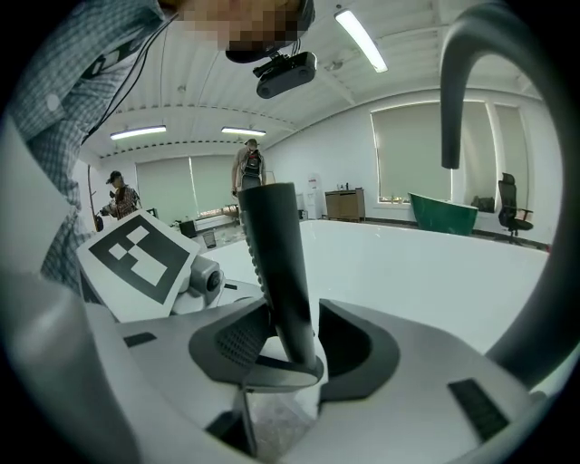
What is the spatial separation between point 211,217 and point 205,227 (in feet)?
1.305

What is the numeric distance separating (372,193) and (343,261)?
283.8cm

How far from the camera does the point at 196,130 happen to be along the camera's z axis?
276.4 cm

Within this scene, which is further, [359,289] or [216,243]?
[216,243]

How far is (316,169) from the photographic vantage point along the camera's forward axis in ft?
12.082

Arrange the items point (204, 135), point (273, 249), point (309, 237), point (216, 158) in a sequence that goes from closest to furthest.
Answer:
point (273, 249), point (309, 237), point (204, 135), point (216, 158)

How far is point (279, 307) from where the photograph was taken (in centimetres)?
8.2

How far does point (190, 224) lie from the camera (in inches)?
132.75

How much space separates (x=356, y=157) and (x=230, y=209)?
4199 mm

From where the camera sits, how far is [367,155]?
8.807 feet

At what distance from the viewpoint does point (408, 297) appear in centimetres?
48.9

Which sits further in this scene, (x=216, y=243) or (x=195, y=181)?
(x=195, y=181)

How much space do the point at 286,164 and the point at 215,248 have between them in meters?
3.519

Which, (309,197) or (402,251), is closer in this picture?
(402,251)

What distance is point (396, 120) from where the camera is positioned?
2.023 m

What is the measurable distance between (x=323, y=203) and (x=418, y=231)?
134.96 inches

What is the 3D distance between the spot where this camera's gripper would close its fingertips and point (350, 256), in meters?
0.669

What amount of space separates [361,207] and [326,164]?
60.22 inches

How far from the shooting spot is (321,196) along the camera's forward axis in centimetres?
379.2

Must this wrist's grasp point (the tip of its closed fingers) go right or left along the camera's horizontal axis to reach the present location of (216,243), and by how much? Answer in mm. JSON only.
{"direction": "left", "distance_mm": 1629}

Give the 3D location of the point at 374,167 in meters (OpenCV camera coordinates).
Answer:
(1.857, -1.390, 2.664)

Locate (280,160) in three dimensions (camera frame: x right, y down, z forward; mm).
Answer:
(-449, -2416, 4554)

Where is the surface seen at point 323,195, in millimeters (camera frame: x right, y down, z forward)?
(884, -943, 3763)

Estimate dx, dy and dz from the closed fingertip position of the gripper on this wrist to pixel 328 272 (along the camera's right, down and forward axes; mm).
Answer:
(210, 199, 635)

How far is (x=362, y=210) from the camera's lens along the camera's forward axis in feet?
9.653

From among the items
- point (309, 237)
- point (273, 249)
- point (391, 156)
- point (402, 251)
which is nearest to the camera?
point (273, 249)

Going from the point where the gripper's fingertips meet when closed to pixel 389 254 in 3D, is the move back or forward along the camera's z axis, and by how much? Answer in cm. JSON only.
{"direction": "forward", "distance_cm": 46.7}
